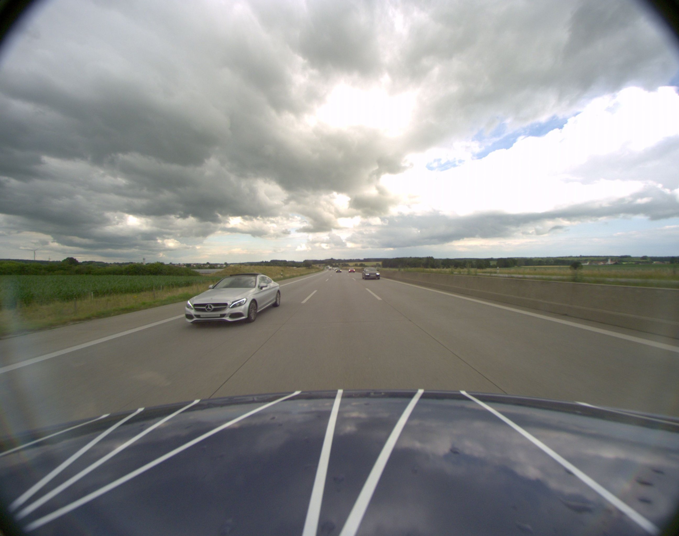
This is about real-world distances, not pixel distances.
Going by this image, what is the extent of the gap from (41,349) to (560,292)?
13.3 m

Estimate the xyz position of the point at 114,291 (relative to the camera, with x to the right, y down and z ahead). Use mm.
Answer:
(-23705, 2213, 24935)

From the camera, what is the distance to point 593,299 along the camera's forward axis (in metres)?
5.96

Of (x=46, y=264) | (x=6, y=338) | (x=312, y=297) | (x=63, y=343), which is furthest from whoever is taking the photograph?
(x=46, y=264)

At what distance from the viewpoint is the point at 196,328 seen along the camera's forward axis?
694 centimetres

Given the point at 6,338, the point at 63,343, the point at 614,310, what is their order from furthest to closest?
1. the point at 6,338
2. the point at 63,343
3. the point at 614,310

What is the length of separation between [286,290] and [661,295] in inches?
679

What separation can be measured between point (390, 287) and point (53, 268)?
295 ft

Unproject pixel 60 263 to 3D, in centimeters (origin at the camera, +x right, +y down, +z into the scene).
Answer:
(-7361, -178, 6253)

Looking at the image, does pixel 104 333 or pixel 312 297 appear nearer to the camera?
pixel 104 333

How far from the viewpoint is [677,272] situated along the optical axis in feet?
66.6

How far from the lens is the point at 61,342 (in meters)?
6.08

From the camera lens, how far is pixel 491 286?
10007mm

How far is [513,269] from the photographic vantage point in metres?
39.6

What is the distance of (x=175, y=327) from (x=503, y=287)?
11548 mm

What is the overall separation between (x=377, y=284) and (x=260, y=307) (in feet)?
49.1

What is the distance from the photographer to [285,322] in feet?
24.6

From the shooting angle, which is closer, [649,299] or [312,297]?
[649,299]

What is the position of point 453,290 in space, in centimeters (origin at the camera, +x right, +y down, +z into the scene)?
(623, 108, 1316)

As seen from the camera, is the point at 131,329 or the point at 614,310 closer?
the point at 614,310

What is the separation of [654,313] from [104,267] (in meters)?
91.1

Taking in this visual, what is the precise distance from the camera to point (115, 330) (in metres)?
7.02

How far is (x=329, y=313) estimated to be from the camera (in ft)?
28.2
